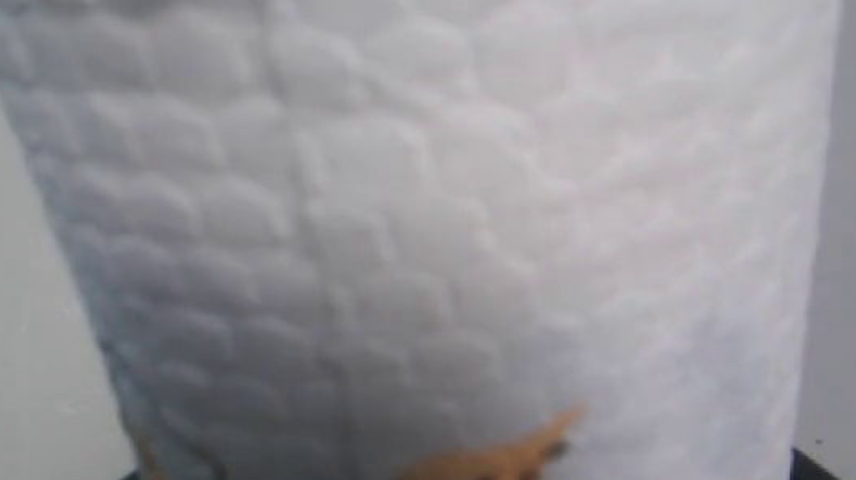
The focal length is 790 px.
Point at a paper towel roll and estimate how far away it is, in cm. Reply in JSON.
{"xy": [426, 205], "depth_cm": 5.2}
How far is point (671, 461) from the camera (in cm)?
6.9
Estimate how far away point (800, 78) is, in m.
0.061
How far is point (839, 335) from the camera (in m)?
0.620
